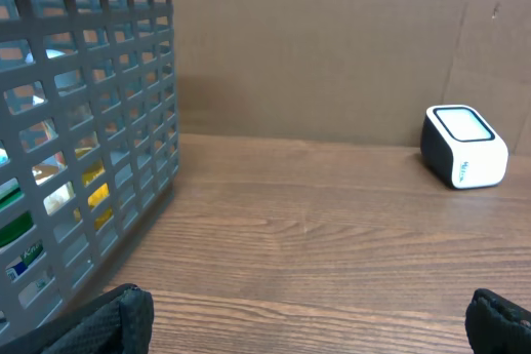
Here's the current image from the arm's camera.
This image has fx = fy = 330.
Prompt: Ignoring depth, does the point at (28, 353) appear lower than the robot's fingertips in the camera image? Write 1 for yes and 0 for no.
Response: 1

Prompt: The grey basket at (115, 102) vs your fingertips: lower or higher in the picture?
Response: higher

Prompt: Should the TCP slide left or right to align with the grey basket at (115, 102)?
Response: left

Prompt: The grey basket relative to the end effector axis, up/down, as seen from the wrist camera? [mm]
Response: up: 13

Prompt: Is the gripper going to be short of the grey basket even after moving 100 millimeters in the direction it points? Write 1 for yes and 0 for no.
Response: 1

